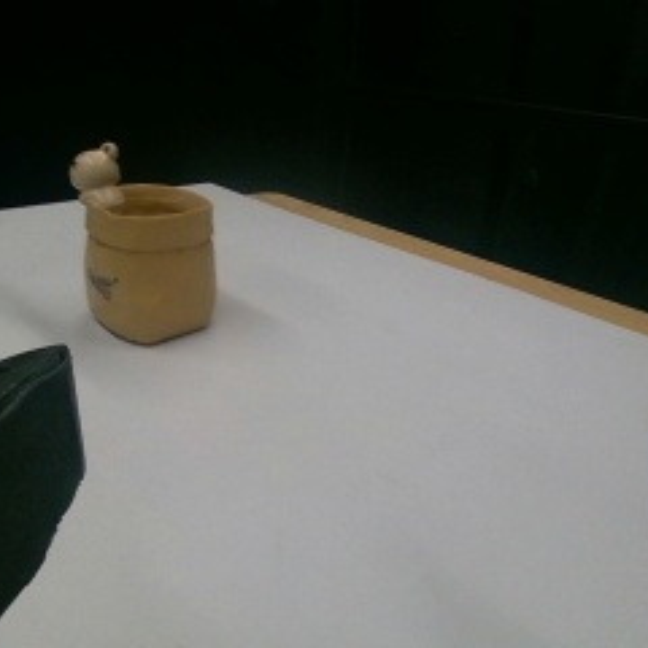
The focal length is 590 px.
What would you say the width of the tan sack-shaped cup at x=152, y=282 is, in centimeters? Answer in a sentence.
Side to side, the width of the tan sack-shaped cup at x=152, y=282 is about 7.2 cm.
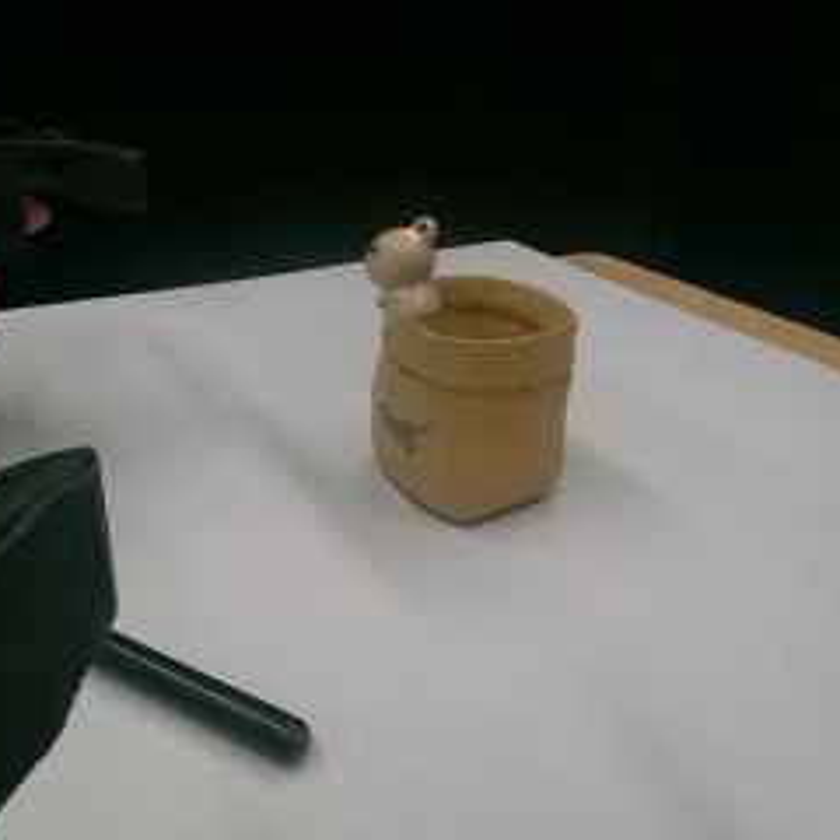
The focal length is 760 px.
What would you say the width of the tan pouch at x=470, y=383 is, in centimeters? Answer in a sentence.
Side to side, the width of the tan pouch at x=470, y=383 is about 7.3 cm.
